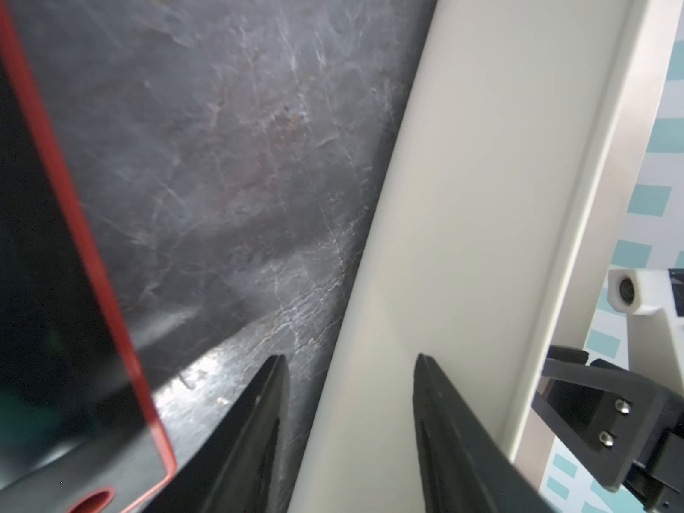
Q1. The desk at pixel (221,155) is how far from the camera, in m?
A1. 0.088 meters

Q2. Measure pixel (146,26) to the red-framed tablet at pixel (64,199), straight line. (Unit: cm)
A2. 4.4 centimeters

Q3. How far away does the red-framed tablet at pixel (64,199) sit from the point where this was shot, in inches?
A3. 2.6 inches

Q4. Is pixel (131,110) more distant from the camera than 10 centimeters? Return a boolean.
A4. false

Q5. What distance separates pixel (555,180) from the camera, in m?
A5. 0.074 meters

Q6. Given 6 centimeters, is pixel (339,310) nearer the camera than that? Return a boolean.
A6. false

